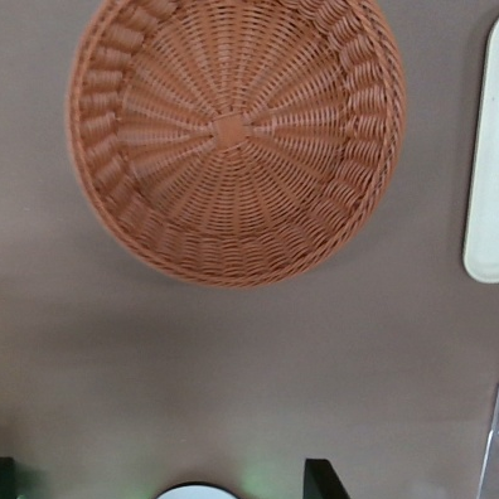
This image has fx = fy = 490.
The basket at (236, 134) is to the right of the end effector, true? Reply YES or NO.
YES
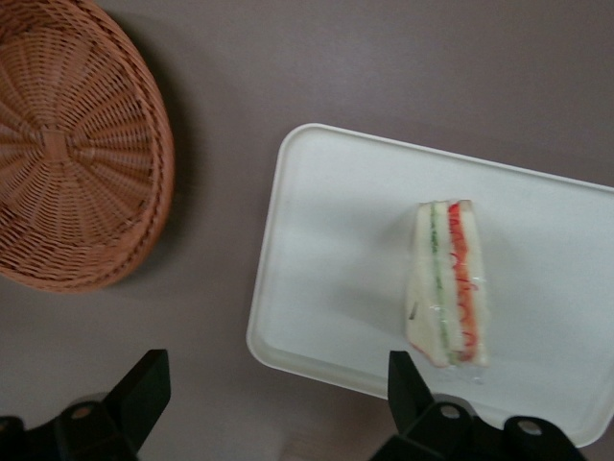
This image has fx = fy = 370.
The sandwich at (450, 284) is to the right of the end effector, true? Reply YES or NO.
YES
